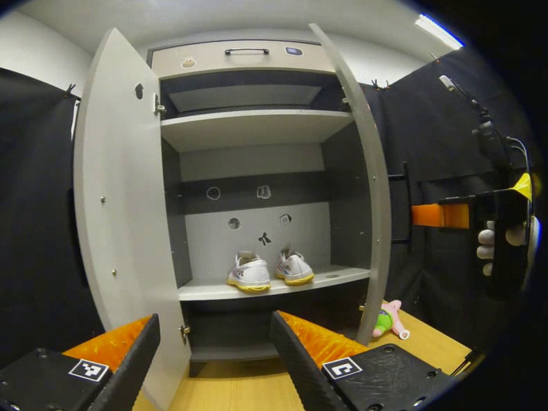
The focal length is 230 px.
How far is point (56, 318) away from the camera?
1.419 ft

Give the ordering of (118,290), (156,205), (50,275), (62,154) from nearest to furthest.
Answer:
1. (118,290)
2. (156,205)
3. (50,275)
4. (62,154)

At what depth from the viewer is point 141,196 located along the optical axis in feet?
0.996

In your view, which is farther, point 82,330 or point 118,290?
point 82,330

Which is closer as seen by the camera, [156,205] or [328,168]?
[156,205]

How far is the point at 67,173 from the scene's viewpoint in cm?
66.4

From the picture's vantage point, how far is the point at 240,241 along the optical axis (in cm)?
68.6

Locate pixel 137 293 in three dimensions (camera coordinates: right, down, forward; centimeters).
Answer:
(-18.5, 14.1, 24.0)

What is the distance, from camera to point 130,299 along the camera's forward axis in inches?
8.53

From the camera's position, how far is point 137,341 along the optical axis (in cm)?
8.2

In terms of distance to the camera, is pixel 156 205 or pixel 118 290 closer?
pixel 118 290

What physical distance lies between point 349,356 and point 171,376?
40.4cm

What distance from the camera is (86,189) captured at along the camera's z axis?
0.166 m

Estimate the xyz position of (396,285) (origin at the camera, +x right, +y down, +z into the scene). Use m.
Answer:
(0.682, 0.449, 0.980)

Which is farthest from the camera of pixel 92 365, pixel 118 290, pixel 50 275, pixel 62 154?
pixel 62 154

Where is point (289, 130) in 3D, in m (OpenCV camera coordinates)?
(0.053, -0.235, 0.588)

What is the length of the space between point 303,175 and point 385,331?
0.634 m

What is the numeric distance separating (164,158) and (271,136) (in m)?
0.313

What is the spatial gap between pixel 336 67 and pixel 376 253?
0.552 metres

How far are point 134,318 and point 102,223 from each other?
6.05 inches

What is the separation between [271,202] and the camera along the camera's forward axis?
710mm

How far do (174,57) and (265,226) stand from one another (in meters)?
0.637

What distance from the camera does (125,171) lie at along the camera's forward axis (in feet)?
0.846
